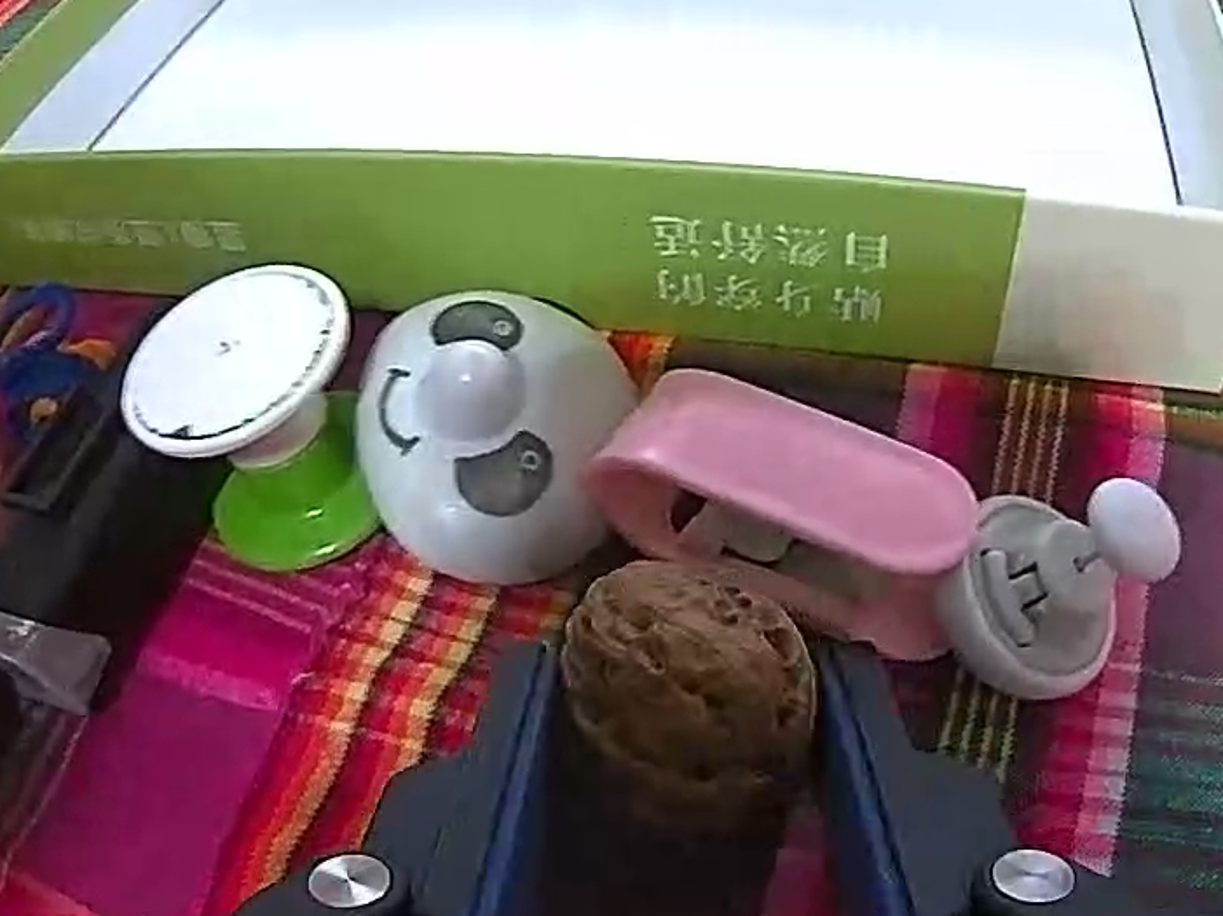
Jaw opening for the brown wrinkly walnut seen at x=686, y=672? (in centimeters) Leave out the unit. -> 3
